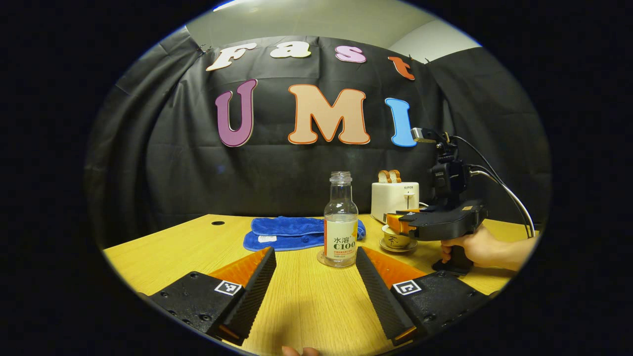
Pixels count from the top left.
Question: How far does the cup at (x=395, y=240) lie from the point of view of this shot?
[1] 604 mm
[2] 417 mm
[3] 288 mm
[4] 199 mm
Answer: [3] 288 mm

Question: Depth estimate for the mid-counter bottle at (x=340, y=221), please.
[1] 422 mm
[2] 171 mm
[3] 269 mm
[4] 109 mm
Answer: [3] 269 mm

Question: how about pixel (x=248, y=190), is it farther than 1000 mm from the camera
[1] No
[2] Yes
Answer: [1] No

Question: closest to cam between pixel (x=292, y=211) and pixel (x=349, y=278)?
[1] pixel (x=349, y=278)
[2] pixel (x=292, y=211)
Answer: [1] pixel (x=349, y=278)

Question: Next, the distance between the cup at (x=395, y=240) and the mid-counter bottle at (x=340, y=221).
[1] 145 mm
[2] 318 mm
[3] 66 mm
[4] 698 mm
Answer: [1] 145 mm

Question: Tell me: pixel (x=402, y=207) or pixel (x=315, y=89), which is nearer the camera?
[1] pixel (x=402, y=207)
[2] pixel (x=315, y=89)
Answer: [1] pixel (x=402, y=207)

